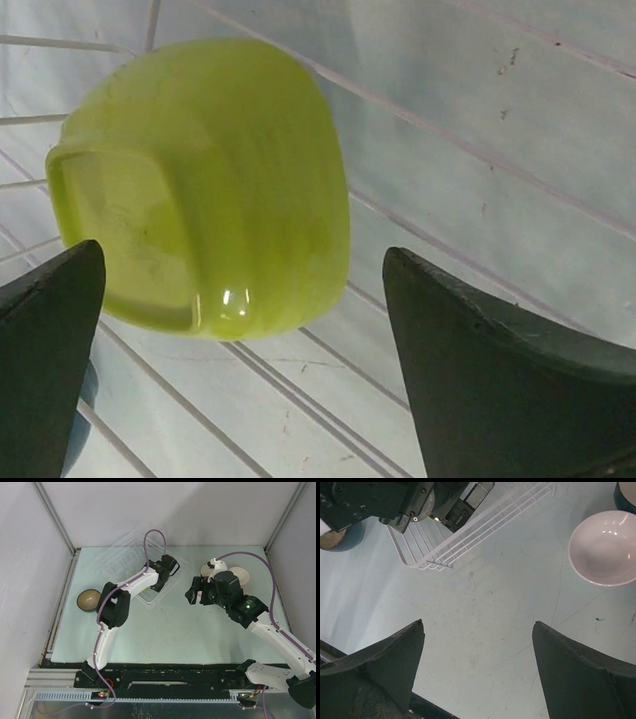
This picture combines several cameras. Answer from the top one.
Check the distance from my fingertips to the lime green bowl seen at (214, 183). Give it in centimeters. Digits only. 3.2
